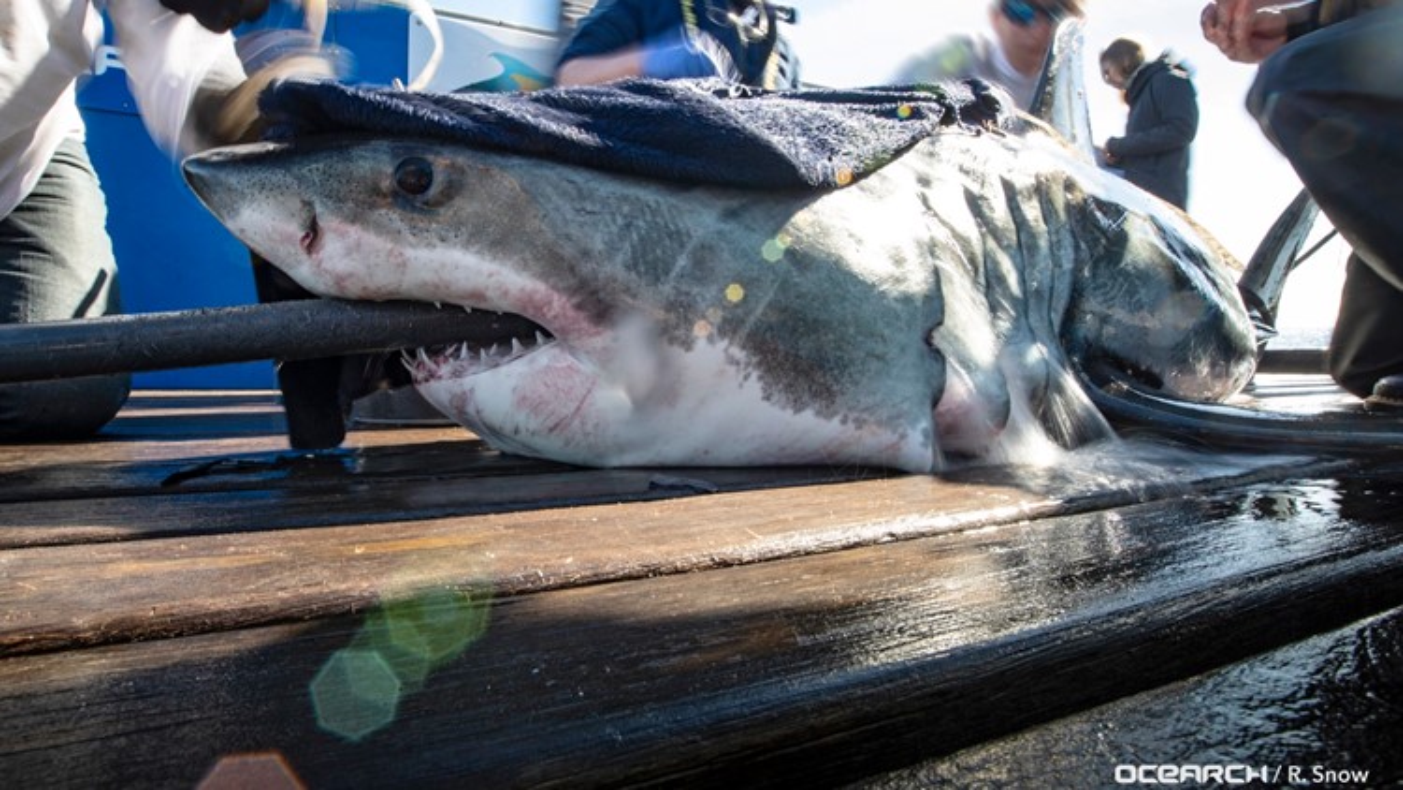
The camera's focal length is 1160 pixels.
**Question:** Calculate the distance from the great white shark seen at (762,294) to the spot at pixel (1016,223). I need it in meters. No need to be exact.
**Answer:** I get 0.82 m.

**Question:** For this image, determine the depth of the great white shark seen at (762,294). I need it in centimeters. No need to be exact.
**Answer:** Somewhere near 181 cm.

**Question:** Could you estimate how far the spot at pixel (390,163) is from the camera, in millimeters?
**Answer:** 1682 mm or so.

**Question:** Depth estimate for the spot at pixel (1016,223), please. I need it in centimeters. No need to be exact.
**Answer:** Depth: 238 cm.

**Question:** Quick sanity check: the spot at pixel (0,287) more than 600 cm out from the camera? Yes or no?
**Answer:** No.

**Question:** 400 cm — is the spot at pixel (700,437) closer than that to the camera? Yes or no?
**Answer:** Yes.

